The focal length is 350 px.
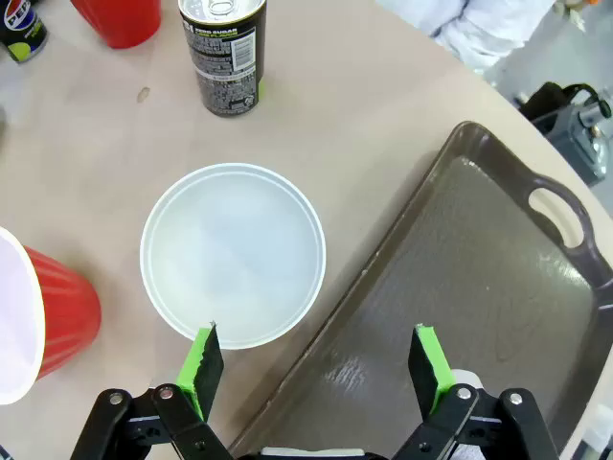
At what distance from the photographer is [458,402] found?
0.09m

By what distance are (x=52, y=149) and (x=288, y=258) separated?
23.4cm

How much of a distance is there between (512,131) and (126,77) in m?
0.38

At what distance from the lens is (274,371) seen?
238 millimetres

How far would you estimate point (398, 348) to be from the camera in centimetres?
24.8

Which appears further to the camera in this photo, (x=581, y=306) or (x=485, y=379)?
(x=581, y=306)

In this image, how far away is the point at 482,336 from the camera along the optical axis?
25.6cm

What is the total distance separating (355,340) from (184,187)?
0.525 ft

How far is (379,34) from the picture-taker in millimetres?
299

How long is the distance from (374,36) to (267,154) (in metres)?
0.17

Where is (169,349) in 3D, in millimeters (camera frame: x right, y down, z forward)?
(-101, 82, 232)

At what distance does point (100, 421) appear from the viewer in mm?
75

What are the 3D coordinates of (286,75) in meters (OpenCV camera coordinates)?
(-0.018, -0.140, 0.278)

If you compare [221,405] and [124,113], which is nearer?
[221,405]

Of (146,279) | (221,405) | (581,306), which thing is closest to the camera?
(146,279)

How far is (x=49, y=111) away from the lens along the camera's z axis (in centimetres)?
24.9

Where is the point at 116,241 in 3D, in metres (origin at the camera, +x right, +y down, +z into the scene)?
(-0.147, 0.003, 0.240)

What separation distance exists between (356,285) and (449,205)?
11.4 cm

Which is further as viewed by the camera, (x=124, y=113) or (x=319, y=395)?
(x=124, y=113)

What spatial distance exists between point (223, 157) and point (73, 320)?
6.35 inches

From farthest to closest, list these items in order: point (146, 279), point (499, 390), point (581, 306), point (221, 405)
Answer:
point (581, 306) → point (499, 390) → point (221, 405) → point (146, 279)

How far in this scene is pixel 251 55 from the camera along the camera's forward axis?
200mm

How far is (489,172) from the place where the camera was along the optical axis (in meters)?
0.28
